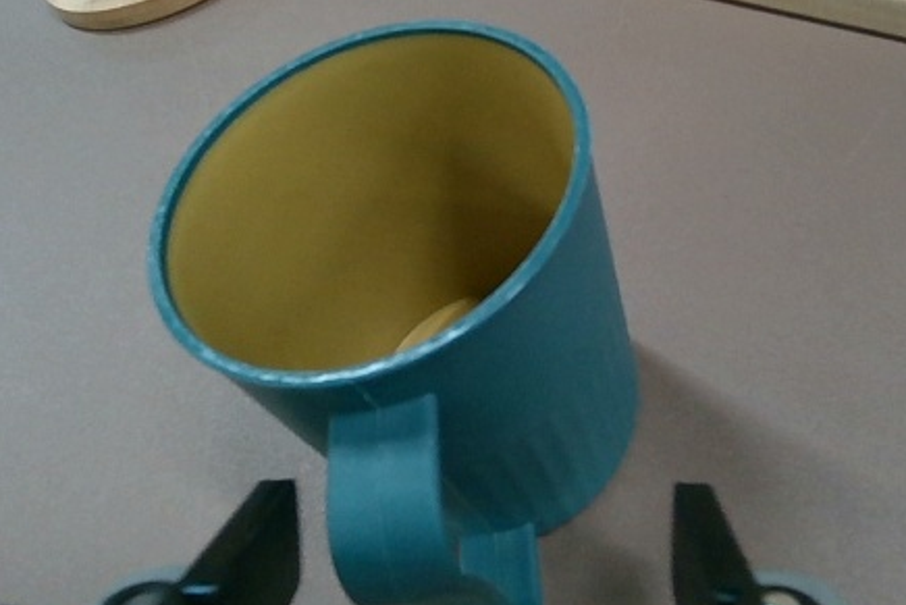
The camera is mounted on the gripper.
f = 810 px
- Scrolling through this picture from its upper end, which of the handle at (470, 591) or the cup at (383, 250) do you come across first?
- the cup
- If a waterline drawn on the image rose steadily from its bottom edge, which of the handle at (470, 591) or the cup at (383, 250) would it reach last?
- the cup
